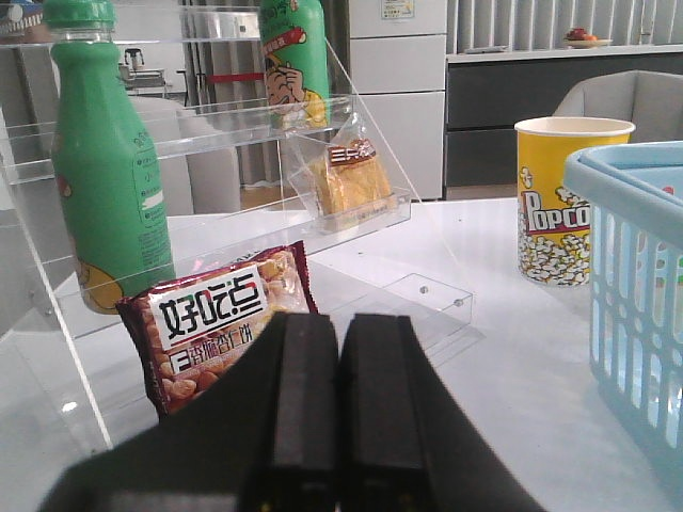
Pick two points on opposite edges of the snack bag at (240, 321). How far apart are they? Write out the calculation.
Real span ≈ 13.3 cm
Opposite edges: (141, 357), (311, 297)
Apparent span = √((311 − 141)² + (357 − 297)²) = 180 px
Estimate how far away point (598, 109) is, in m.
1.604
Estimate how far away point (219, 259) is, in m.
0.398
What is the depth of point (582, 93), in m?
1.611
